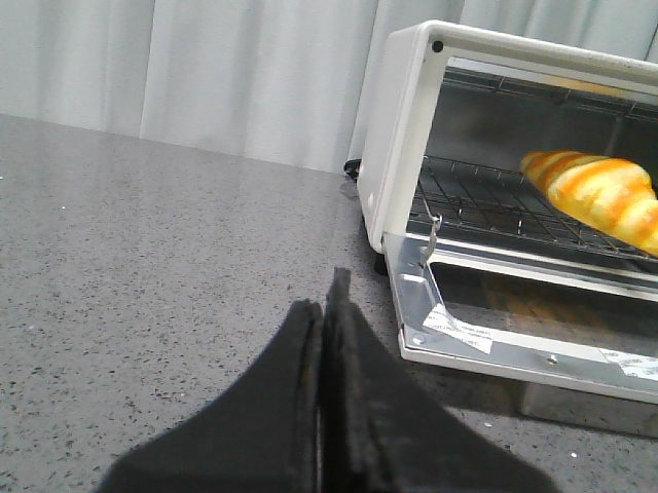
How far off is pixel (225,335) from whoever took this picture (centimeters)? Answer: Around 30.3 cm.
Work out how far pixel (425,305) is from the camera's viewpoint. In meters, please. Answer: Its depth is about 0.305 m.
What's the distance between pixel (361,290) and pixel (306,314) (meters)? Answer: I get 0.286 m.
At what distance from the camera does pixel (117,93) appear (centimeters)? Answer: The camera is 72.8 cm from pixel (117,93).
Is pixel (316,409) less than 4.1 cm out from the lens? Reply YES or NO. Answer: NO
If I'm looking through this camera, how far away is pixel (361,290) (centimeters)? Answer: It's roughly 39.6 cm from the lens.
